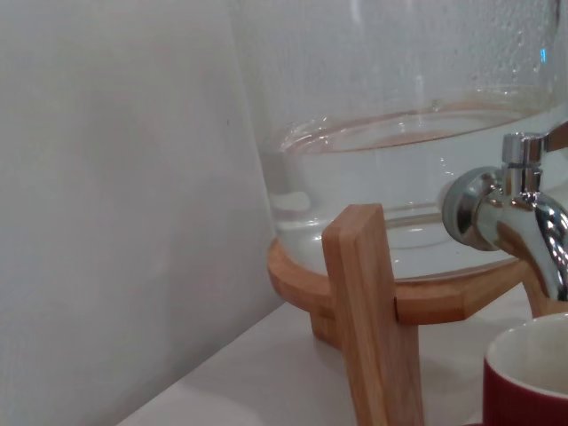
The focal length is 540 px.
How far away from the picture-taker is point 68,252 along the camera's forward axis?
318 mm

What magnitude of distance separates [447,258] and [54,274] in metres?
0.22

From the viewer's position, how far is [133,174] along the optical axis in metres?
0.35

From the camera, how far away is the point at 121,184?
0.34 metres

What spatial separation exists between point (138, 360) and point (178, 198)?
11.5 cm

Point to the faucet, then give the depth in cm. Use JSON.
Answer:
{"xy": [511, 209], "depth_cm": 20.0}

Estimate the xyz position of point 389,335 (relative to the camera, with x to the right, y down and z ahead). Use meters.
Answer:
(0.045, 0.049, 0.220)

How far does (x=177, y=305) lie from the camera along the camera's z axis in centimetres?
39.3

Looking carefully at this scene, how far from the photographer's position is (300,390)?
349 millimetres

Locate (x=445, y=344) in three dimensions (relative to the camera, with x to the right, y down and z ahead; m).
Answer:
(0.113, 0.087, 0.367)

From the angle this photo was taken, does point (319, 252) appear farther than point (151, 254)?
No

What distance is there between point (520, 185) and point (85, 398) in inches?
11.11

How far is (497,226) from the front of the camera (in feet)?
0.67

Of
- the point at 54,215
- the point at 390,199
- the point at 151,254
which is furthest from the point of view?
the point at 151,254

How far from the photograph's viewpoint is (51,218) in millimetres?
306

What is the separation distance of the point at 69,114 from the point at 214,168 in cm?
12.5

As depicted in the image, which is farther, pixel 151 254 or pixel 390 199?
pixel 151 254

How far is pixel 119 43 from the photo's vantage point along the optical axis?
0.33 metres
